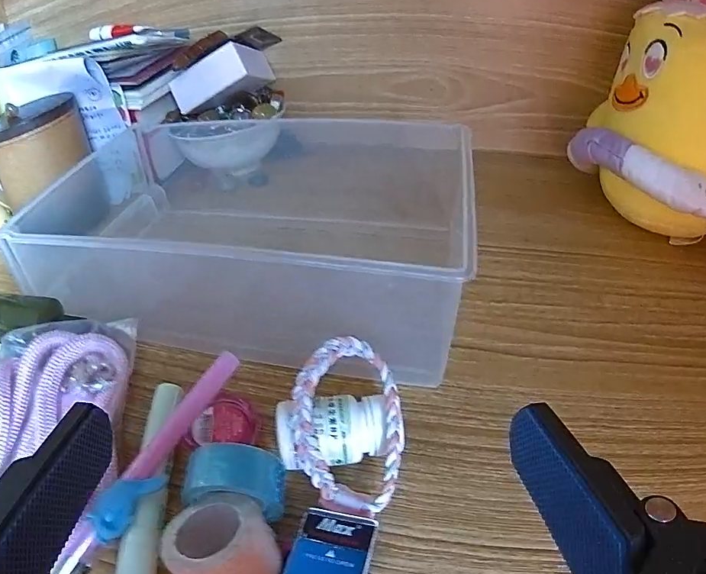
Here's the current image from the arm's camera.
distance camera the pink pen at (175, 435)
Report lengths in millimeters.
174 millimeters
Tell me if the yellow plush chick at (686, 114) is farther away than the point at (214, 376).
yes
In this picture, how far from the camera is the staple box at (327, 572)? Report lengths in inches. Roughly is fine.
6 inches
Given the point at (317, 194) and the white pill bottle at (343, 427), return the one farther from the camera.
the point at (317, 194)
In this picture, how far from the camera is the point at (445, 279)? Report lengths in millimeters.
173 millimeters
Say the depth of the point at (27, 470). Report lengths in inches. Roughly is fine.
3 inches
